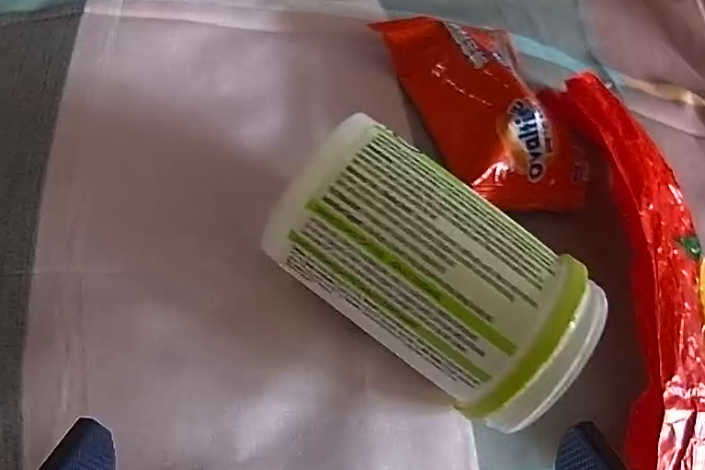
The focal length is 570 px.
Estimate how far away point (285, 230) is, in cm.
14.5
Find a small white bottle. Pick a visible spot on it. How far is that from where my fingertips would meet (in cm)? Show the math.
Where the fingertips would meet: pixel (329, 420), depth ≈ 13.1 cm
Small white bottle: pixel (497, 317), depth ≈ 13.4 cm
Forward = object depth − fingertip depth = 13.4 − 13.1 = 0.3 cm
Right of the fingertips ≈ 4.1 cm
Down from the fingertips ≈ -2.4 cm
Straight-line distance = √(forward² + right² + down²) = √(0.3² + 4.1² + (-2.4)²) = 4.8 cm
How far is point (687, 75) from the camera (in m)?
0.32
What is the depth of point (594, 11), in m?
0.32
